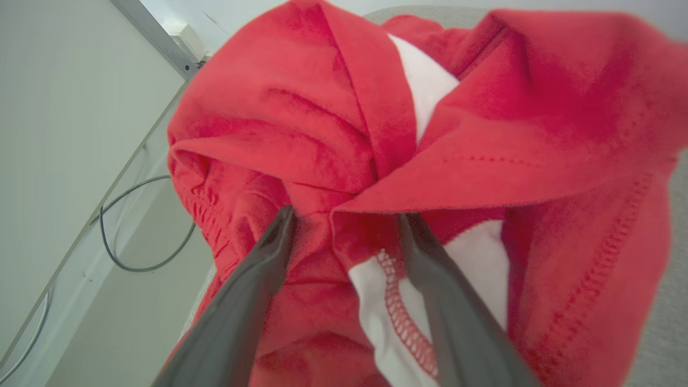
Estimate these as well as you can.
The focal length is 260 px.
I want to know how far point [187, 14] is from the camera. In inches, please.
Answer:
20.8 in
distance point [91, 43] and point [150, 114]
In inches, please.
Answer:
5.8 in
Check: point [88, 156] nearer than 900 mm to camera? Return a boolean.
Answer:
true
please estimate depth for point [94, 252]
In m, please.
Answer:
0.539 m
